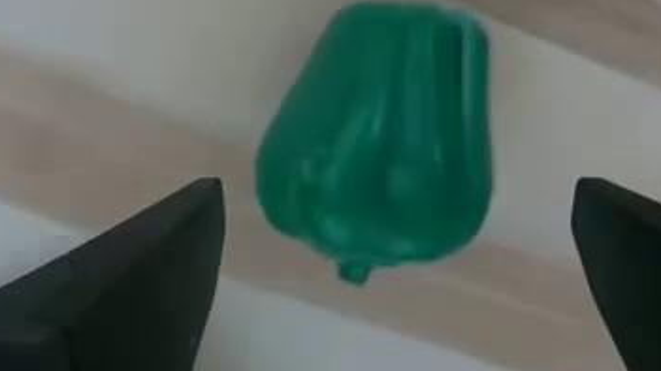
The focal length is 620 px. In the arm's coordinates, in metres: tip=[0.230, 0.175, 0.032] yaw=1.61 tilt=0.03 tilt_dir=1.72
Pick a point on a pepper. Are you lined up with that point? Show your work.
Pepper: pixel (379, 138)
Spot straight below the gripper: (400, 200)
Gap right in the image ≈ -0.004 m
Gap up in the image ≈ 0.010 m
Image right, in the arm's axes = (cos(yaw), sin(yaw)) = (cos(1.61), sin(1.61)) = (-0.039, 0.999)
Image up, in the arm's axes = (-sin(yaw), cos(yaw)) = (-0.999, -0.039)
Move = gap right · image right + gap up · image up = -0.004 · (-0.039, 0.999) + 0.010 · (-0.999, -0.039) = (-0.010, -0.004) m
Target = tip + move = (0.230, 0.175) + (-0.010, -0.004) = (0.220, 0.171) m
Distance to move = √((-0.010)² + (-0.004)²) = 0.011 m
Lined up (within 0.02 m)? 0.011 < 0.02, so yes
